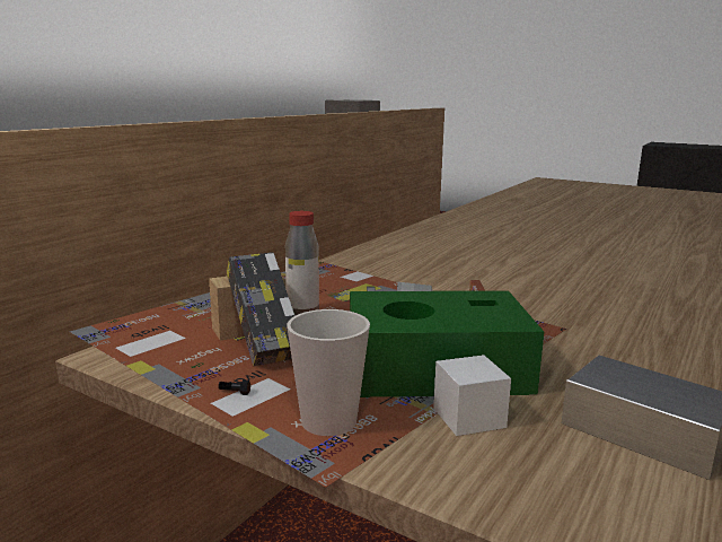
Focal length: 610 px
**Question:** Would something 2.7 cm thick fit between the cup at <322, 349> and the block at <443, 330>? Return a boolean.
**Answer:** false

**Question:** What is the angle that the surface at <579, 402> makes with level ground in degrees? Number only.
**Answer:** 90

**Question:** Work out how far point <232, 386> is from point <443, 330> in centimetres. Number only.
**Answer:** 21.0

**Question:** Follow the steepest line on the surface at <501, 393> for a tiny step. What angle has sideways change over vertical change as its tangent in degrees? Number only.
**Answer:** 0

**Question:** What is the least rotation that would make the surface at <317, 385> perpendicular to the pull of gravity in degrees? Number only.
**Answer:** 83

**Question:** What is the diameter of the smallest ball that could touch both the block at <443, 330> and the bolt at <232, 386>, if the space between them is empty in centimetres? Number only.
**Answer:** 9.9

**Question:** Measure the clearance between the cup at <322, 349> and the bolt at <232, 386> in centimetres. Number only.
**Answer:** 6.6

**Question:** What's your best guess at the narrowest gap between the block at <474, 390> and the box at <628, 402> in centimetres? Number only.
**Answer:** 5.1

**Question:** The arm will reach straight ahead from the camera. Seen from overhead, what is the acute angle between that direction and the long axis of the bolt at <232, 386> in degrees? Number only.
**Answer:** 81

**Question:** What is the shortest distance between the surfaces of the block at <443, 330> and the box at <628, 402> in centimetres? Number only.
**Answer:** 4.0

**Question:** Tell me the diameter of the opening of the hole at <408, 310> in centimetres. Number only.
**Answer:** 5.3

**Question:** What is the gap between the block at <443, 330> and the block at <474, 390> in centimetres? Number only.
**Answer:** 1.2

